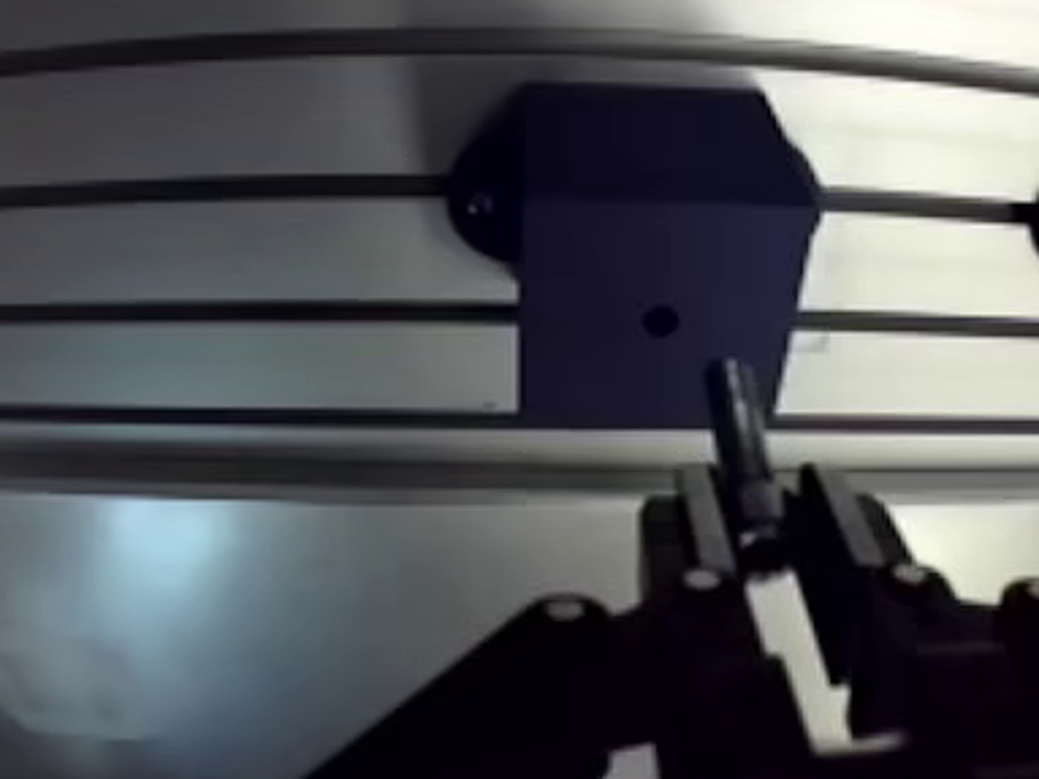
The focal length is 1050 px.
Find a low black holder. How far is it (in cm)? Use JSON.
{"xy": [636, 194], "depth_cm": 25.5}
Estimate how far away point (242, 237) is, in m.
0.333
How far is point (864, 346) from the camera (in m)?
0.373
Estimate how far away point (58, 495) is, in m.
0.391
